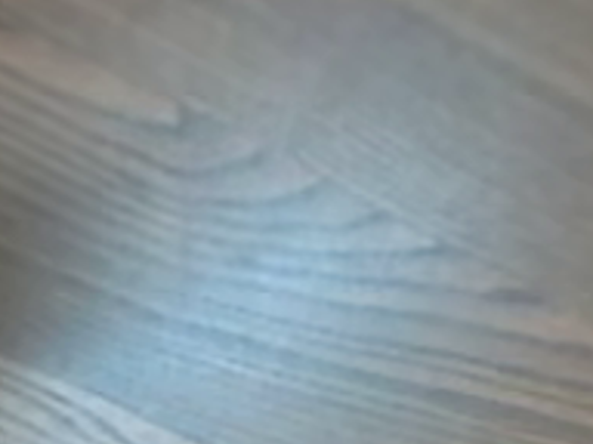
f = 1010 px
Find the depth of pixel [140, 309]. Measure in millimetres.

Approximately 417 mm.

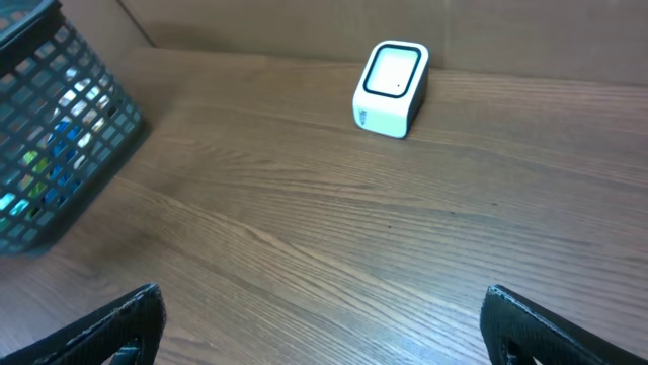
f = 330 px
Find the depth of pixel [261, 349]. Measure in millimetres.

Approximately 404 mm.

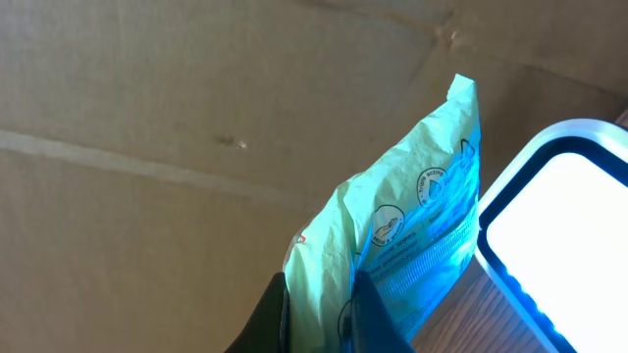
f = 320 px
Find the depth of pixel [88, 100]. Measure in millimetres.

Approximately 203 mm.

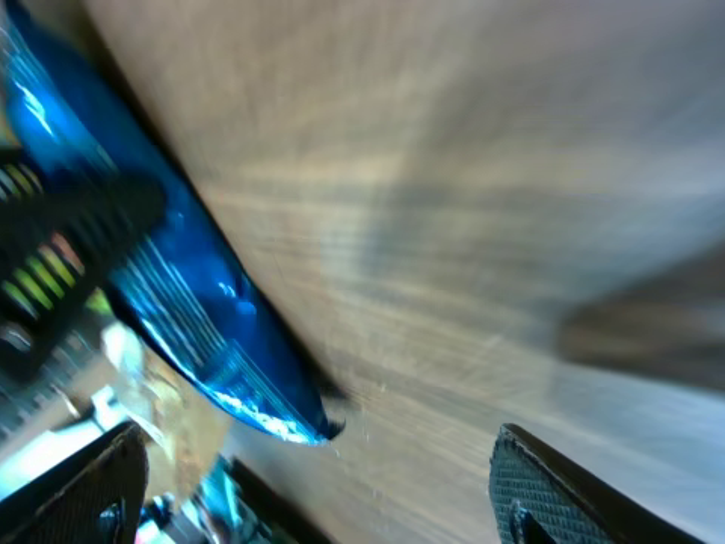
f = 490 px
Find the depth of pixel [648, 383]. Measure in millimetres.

Approximately 94 mm.

